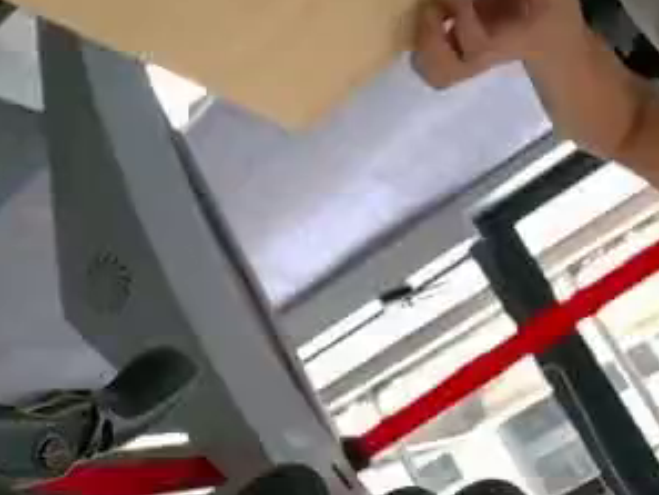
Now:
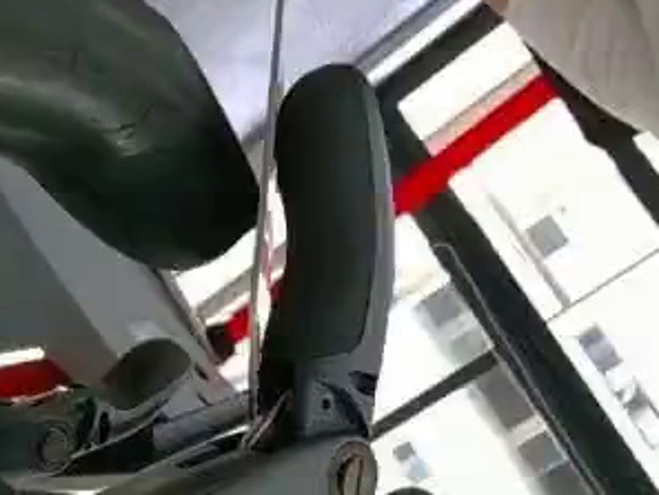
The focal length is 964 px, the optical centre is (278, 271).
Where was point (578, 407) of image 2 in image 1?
out of view
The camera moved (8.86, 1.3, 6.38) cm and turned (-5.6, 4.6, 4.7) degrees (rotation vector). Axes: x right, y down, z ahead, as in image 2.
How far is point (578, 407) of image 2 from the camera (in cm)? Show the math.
Same point in image 1: out of view, so can't triangulate
Depth ≈ 317.0 cm
